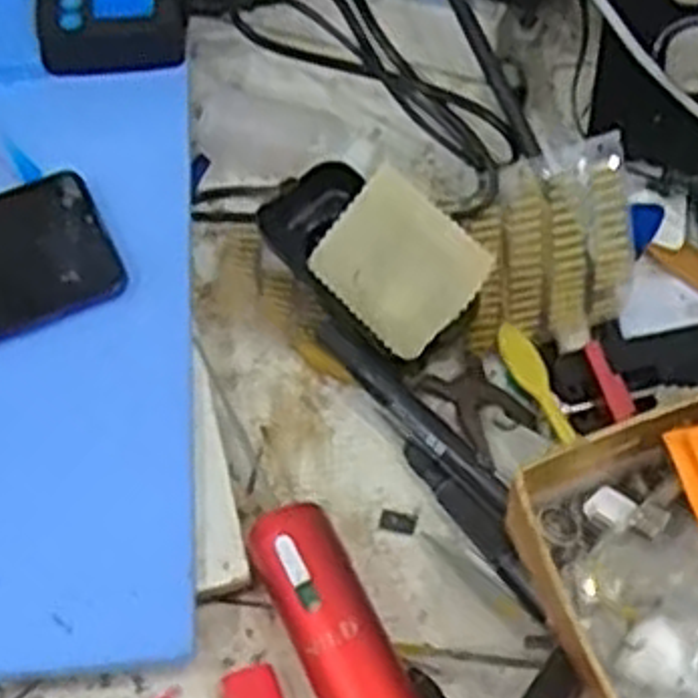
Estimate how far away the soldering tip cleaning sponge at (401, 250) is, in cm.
51.3
